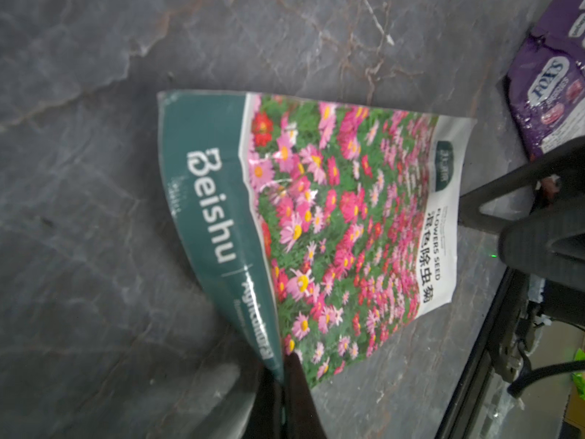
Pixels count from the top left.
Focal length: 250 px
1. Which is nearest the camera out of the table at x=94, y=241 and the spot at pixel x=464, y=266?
the table at x=94, y=241
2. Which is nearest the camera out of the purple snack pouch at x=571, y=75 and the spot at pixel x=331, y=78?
the spot at pixel x=331, y=78
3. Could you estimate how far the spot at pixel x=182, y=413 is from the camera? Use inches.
approx. 3.1in
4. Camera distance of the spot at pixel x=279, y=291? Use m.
approx. 0.090m
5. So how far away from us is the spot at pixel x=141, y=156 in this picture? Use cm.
approx. 6.6cm
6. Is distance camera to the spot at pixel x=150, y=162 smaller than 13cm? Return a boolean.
true
